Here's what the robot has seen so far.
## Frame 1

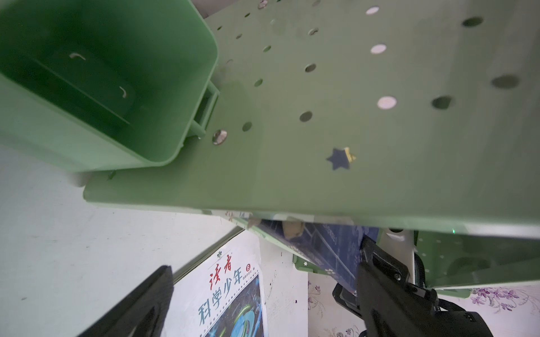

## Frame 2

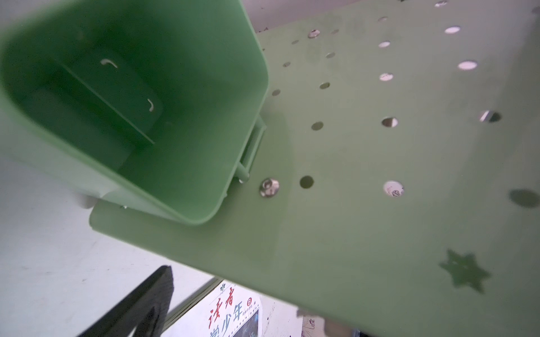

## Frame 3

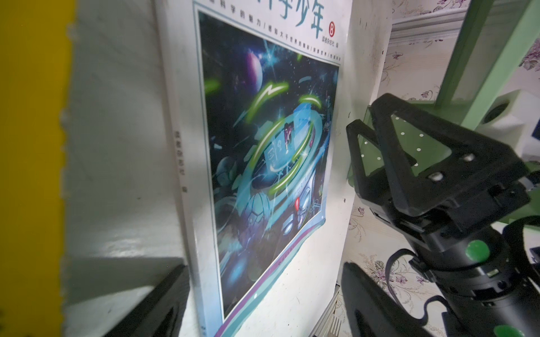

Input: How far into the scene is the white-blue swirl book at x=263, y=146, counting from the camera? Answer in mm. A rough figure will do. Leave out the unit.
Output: 124
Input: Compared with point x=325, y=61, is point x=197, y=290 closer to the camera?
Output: yes
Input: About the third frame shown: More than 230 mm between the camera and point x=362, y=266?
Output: yes
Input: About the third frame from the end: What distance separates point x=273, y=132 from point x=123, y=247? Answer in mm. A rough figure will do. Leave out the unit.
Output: 165
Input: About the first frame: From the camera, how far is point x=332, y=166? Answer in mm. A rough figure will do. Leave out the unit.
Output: 67
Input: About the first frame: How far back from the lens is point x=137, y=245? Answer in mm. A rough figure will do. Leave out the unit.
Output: 171
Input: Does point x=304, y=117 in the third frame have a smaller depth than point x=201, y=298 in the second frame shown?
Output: yes
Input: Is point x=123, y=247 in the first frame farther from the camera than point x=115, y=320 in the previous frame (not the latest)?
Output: yes
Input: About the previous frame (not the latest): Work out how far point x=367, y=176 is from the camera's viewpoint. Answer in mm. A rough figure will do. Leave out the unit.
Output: 70
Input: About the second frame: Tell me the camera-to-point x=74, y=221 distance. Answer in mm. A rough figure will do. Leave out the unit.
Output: 115
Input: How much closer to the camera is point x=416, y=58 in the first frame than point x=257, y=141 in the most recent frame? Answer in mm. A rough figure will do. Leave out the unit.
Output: 46
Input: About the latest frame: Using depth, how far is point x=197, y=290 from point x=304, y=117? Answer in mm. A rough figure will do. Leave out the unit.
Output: 136
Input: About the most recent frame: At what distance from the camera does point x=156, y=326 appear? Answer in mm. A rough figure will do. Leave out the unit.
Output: 69
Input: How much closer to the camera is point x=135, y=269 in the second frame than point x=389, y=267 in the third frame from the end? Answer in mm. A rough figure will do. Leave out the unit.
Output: 69
